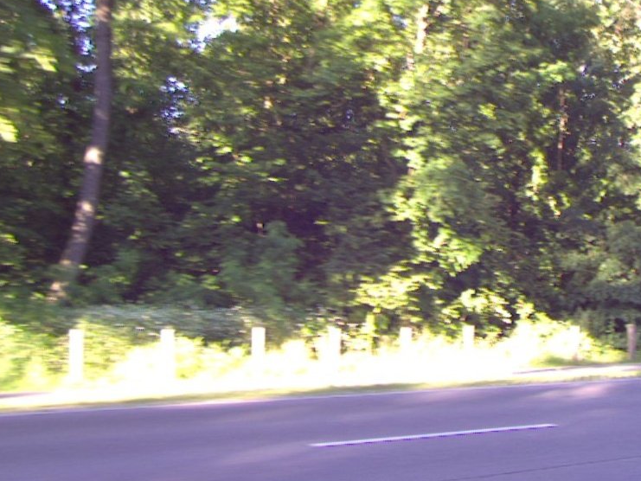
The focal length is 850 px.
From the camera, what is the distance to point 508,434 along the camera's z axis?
822 cm

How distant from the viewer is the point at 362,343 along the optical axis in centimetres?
1933

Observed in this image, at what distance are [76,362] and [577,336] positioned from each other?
13.2m

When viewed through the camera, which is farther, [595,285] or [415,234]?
[595,285]

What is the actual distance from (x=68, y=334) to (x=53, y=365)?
96cm

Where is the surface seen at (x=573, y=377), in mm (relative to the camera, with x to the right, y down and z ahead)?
(4090, 2127, 13443)

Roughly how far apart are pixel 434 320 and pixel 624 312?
571 cm

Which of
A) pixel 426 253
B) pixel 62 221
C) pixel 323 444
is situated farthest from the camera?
pixel 62 221

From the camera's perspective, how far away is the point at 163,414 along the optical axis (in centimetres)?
929

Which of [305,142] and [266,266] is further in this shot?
[305,142]

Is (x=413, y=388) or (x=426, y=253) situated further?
(x=426, y=253)

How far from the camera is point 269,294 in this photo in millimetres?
17727

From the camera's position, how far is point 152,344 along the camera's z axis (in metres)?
16.5

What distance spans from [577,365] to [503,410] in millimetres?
7062

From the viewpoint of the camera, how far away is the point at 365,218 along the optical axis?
63.0 feet

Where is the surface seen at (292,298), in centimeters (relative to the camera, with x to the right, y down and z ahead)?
(-59, 123, 1858)

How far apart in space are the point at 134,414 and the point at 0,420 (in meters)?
1.35

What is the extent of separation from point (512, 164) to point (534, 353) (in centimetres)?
1129

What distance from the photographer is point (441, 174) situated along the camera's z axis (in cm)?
1772

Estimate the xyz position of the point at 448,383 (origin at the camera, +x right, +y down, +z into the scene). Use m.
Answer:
(1.89, 2.03, 12.31)

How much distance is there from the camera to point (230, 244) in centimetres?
2015

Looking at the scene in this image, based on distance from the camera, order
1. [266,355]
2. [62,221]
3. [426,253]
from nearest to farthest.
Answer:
[266,355], [426,253], [62,221]

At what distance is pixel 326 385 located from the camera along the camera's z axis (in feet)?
40.8
